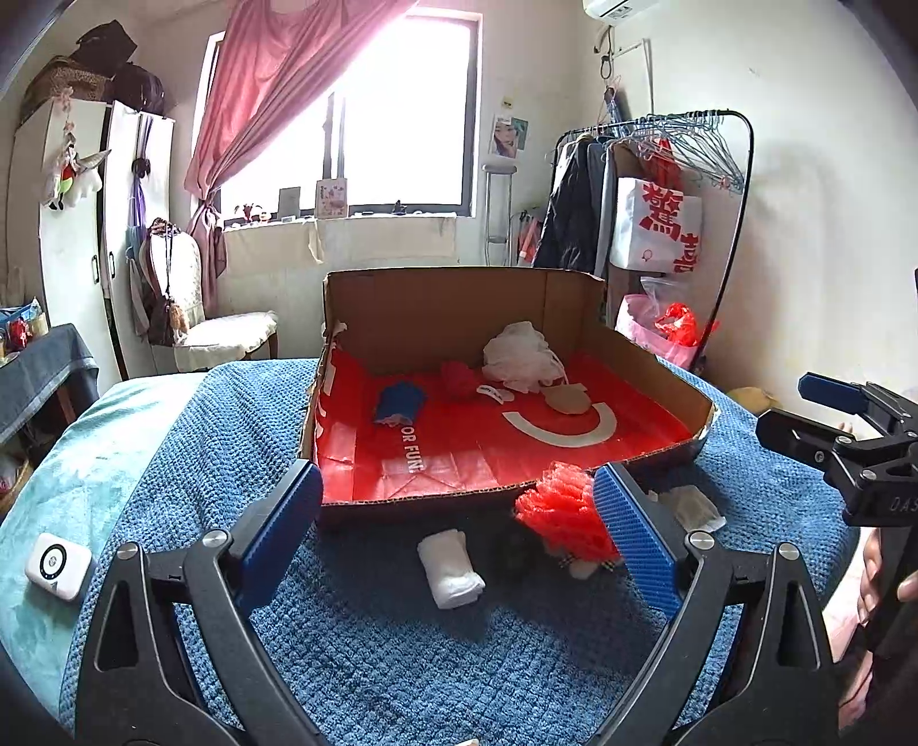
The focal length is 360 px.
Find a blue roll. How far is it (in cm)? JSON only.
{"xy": [399, 402], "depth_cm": 37.3}
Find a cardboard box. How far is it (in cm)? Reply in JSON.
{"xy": [436, 299], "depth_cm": 43.3}
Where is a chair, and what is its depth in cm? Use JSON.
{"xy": [224, 339], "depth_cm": 136.8}
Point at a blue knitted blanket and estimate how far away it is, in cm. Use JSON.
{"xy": [402, 660], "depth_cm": 14.3}
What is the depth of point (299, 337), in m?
1.93
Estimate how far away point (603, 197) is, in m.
1.09
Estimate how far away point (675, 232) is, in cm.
99.6
